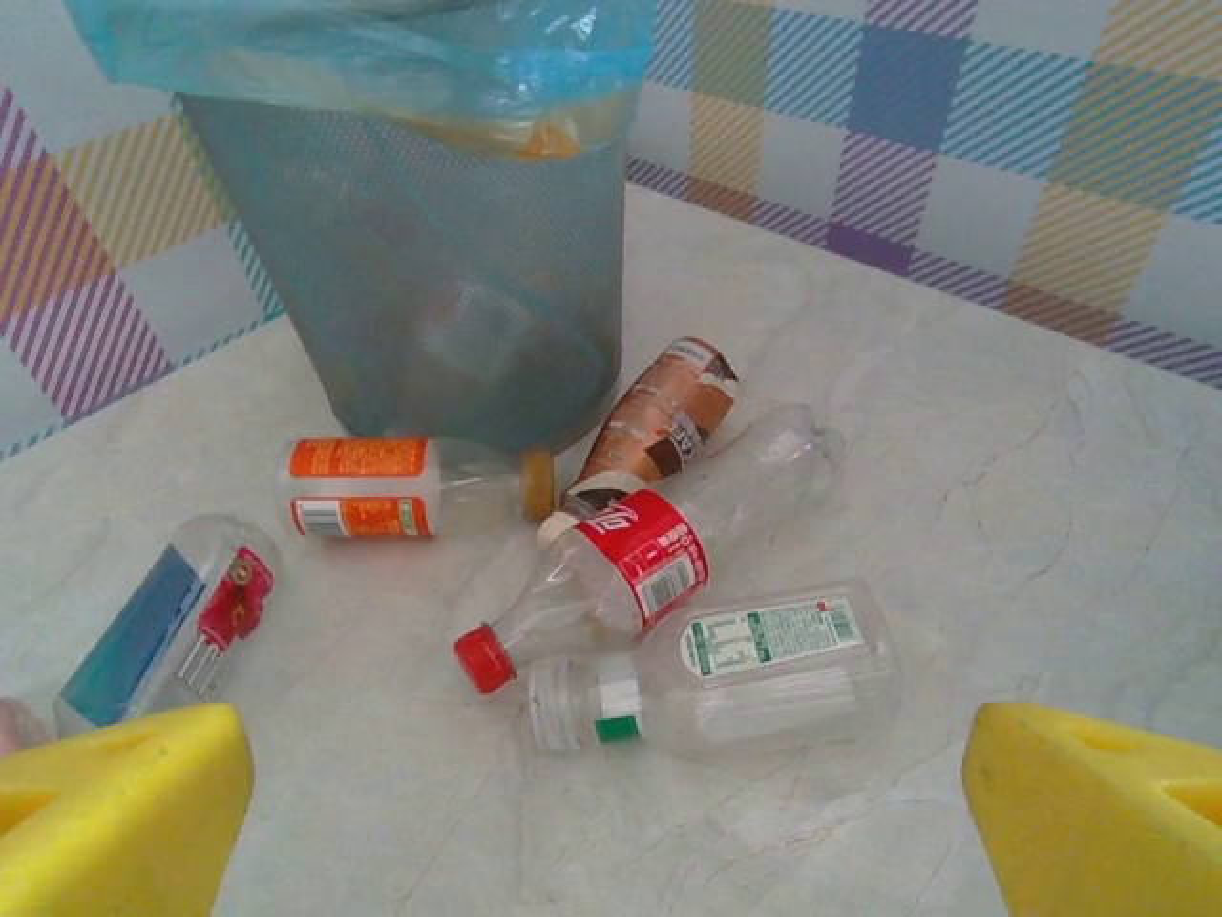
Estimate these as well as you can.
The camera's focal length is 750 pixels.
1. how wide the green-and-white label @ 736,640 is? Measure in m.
0.025
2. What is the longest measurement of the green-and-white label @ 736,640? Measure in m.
0.077
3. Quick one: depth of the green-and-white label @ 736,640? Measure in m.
0.329
